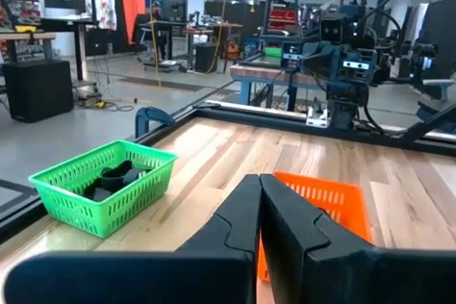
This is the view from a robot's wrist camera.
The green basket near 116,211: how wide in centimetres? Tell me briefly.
Close to 16.1 centimetres.

